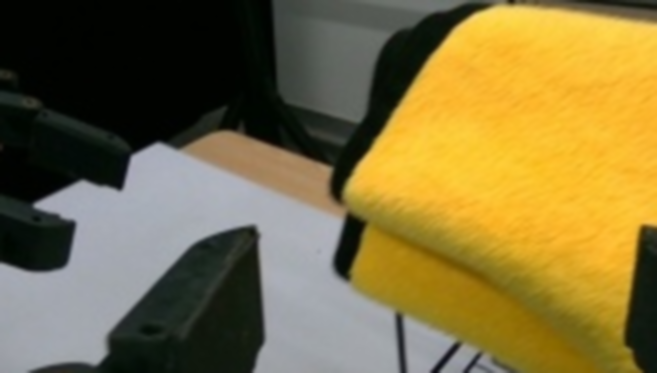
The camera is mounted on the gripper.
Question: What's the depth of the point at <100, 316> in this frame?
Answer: Roughly 504 millimeters.

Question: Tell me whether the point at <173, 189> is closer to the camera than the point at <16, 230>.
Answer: No.

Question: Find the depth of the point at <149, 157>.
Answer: Roughly 747 millimeters.

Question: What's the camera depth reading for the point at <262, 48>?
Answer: Roughly 1735 millimeters.

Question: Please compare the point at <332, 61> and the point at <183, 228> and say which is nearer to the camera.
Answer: The point at <183, 228>.

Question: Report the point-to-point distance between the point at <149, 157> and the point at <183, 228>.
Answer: Roughly 180 millimeters.

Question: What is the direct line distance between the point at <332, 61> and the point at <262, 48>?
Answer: Roughly 289 millimeters.

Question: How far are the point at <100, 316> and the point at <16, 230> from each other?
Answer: Roughly 304 millimeters.

